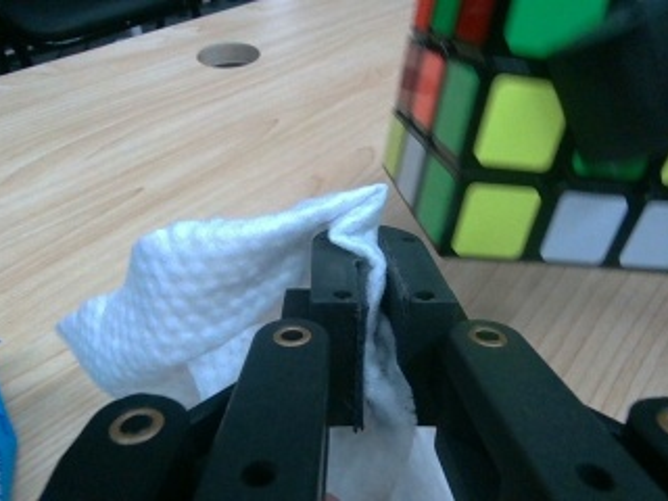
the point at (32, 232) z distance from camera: 21.1 cm
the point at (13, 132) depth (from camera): 27.2 cm
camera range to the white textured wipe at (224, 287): 11.2 cm
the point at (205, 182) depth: 24.3 cm
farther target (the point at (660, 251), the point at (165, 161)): the point at (165, 161)
